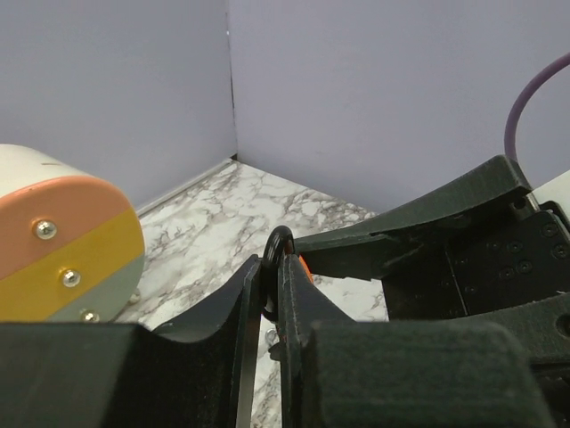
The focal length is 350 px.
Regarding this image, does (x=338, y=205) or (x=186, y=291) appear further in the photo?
(x=338, y=205)

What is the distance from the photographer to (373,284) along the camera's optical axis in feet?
1.986

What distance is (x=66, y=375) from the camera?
0.030 metres

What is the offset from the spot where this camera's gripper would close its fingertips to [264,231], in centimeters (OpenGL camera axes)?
(-4.2, -0.7, -56.2)

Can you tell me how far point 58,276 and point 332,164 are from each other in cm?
60.2

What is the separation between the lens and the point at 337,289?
1.953 ft

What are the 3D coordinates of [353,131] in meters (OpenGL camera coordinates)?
(0.141, 0.190, -0.761)

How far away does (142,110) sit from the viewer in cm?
69.2

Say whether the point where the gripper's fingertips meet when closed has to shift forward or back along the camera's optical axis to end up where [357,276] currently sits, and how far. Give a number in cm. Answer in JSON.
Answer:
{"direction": "forward", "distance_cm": 5.5}

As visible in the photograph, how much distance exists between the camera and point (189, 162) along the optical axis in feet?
2.796

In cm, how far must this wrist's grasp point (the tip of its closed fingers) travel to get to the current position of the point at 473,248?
10.1

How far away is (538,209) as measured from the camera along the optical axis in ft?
0.516

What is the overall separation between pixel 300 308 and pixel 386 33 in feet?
2.198

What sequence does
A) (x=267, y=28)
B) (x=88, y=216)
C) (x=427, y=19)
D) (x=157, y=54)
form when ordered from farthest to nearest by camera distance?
(x=267, y=28) > (x=157, y=54) > (x=427, y=19) > (x=88, y=216)

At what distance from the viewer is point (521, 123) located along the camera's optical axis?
577 mm

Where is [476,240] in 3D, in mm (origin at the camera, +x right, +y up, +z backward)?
(93, -11, -171)

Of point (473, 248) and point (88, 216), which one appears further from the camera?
point (88, 216)

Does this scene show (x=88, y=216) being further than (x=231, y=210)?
No

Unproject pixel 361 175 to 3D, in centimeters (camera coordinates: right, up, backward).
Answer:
(16.8, 10.0, -80.6)

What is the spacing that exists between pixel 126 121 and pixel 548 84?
72.8 cm

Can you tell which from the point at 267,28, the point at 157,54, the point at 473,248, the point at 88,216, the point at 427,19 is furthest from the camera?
the point at 267,28

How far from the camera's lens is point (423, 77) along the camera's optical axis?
0.628m

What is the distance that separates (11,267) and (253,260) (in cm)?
36.6

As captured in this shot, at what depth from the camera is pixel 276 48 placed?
0.764 m

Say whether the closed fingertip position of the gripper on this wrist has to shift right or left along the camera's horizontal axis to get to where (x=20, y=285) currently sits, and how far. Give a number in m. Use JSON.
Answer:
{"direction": "left", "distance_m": 0.287}

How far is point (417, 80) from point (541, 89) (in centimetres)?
19.4

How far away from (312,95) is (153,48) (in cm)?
33.5
